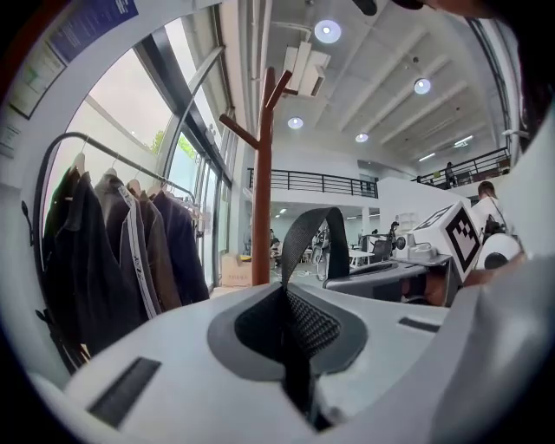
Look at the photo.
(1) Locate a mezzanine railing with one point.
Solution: column 320, row 182
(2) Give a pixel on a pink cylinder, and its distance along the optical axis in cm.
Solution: No pink cylinder visible
